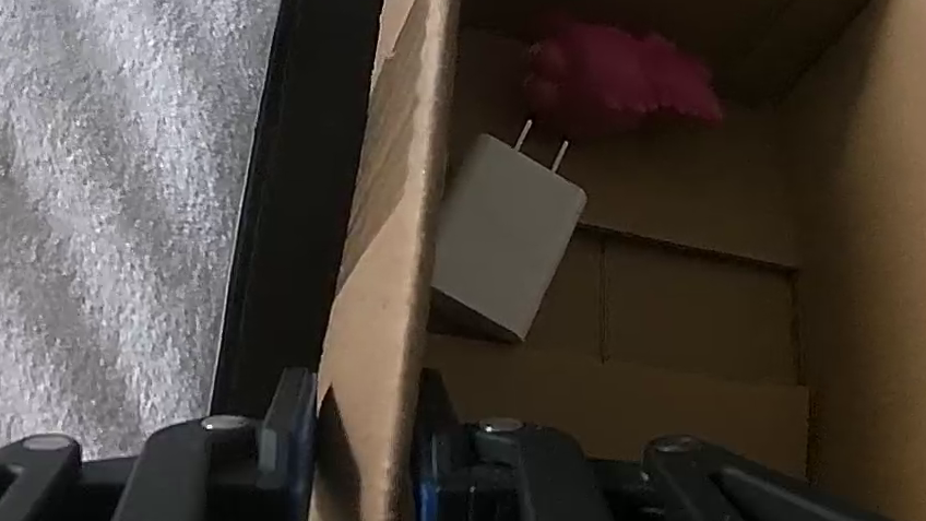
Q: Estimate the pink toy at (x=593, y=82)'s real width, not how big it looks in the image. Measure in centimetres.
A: I'd put it at 3.1cm.
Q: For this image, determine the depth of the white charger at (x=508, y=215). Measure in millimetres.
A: 221mm, roughly.
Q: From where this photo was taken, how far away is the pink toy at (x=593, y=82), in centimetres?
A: 23.9cm or so.
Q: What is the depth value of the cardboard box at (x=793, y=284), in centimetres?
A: The depth is 25.2cm.
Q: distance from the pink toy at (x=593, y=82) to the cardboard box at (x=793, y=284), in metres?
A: ~0.103m
